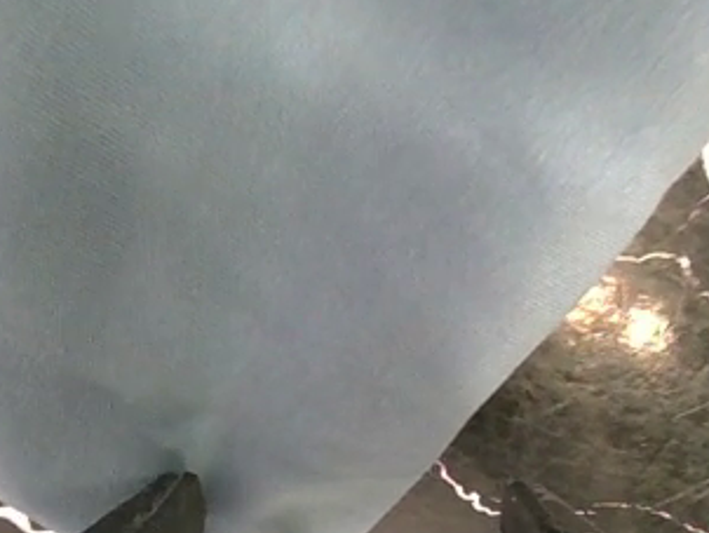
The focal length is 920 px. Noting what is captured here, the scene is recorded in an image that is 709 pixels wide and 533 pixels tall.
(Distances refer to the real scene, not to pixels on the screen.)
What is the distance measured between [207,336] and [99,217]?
2.3cm

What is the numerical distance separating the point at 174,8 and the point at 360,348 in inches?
2.10

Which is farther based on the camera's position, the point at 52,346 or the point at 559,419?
the point at 559,419

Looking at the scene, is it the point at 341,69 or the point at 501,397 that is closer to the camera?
the point at 341,69

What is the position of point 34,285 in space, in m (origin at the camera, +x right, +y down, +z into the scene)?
(-0.048, 0.003, 0.137)

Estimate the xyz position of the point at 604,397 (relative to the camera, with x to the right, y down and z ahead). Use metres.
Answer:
(0.045, 0.024, 0.161)

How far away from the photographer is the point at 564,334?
0.157 meters

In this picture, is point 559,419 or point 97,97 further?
point 559,419

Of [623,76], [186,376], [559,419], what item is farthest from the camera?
[559,419]

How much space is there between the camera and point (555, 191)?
0.127 metres

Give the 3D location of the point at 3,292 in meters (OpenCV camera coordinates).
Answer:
(-0.052, 0.004, 0.137)

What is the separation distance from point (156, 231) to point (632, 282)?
3.06 inches

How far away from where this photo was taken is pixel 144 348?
0.140 metres

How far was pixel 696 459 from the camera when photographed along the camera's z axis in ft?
0.547

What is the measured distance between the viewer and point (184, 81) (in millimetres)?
126

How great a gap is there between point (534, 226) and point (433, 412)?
35 millimetres

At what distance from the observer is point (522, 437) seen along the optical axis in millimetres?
164

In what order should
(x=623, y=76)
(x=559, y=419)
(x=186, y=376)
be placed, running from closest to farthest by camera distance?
(x=623, y=76) → (x=186, y=376) → (x=559, y=419)

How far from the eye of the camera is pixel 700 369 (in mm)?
160

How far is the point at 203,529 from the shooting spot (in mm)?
154

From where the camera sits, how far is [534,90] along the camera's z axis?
0.397 ft

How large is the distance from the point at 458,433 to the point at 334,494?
0.089 feet

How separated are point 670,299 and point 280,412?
68 millimetres
